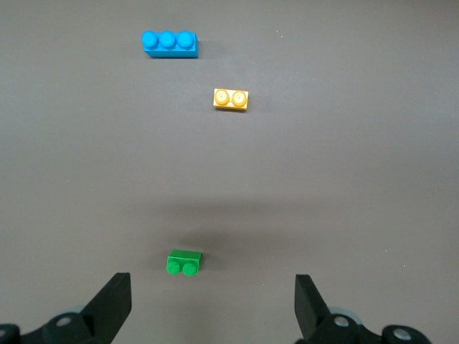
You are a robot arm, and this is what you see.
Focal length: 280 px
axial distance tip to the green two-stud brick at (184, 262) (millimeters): 370
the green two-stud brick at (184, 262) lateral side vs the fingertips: left
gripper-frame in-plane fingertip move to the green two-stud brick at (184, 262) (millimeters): left 83 and down 143
